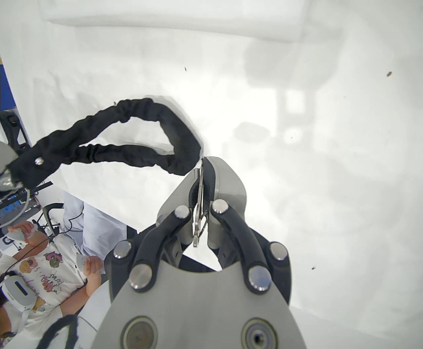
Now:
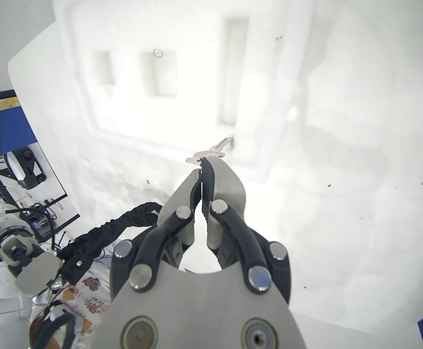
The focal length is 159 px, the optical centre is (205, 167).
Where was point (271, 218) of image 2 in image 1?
[283, 155]
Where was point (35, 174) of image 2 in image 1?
[19, 142]
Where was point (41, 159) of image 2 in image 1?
[27, 128]
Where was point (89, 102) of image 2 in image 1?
out of view
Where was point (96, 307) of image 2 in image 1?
[53, 286]
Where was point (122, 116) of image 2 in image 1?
out of view
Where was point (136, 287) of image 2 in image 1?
on the gripper
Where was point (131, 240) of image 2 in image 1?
on the gripper
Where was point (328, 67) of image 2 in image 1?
out of view
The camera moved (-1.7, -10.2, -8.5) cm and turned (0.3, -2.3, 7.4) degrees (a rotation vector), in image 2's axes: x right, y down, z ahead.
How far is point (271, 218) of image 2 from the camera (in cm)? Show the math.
In image 1: (283, 155)
Lens distortion: small
Without the rotation = (283, 155) rotated by (-0.3, 2.3, -7.4) degrees = (289, 145)
Disparity in y = 145 - 218 = -73 px
Pixels from centre = 145 - 167 = -22 px
Depth = (focal length * move down - pixels from centre * move ahead) / disparity = (159 * (-10.2) - (-22) * (-8.5)) / (-73) = (-1621.8 - 187) / (-73) = -1808.8 / (-73) = 24.8 cm
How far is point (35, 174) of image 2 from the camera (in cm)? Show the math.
In image 1: (19, 142)
Lens distortion: too large to triangulate
Depth by eye ~ 245.5 cm
